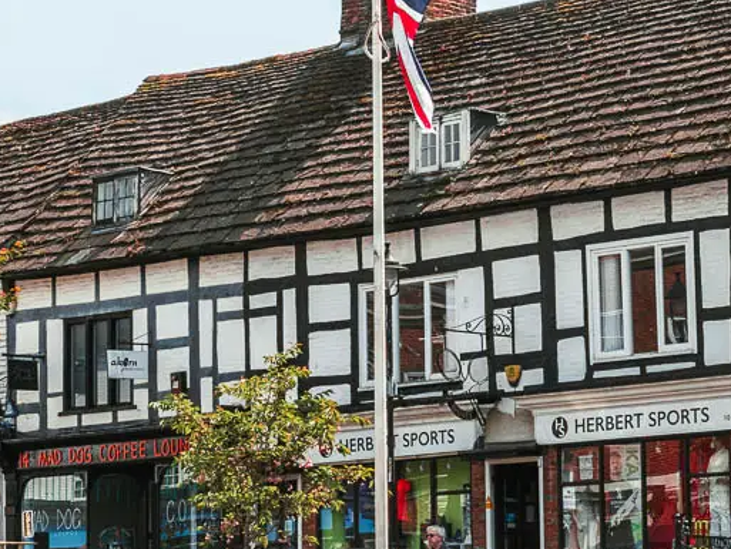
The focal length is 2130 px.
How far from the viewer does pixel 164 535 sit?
115ft

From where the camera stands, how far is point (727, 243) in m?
28.9

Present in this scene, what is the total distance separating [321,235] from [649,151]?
220 inches

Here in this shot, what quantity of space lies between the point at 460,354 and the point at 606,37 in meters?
6.10

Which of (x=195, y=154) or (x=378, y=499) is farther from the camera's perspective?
(x=195, y=154)

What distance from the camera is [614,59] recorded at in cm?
3312

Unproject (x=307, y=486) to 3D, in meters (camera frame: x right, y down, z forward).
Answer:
(-0.79, 2.87, 28.81)

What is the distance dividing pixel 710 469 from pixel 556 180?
4701mm

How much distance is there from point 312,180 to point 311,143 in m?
1.45

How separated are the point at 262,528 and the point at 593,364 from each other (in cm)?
549

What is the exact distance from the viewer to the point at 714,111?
30.0 meters

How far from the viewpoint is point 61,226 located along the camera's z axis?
37.7 metres

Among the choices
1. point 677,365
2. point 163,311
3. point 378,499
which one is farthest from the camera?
point 163,311

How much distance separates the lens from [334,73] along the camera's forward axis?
37.9 meters

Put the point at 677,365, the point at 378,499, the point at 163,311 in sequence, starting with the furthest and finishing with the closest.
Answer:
the point at 163,311 → the point at 677,365 → the point at 378,499

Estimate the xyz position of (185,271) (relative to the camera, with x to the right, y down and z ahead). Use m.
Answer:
(-2.95, -0.05, 35.05)

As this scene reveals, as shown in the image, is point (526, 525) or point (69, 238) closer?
point (526, 525)

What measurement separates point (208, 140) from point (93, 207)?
7.81 feet

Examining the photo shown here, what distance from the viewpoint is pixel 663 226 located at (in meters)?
29.4

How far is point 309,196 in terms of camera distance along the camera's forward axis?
111 ft

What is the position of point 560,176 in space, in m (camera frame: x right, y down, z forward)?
(2.76, -1.39, 30.48)

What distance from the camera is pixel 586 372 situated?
30115 millimetres
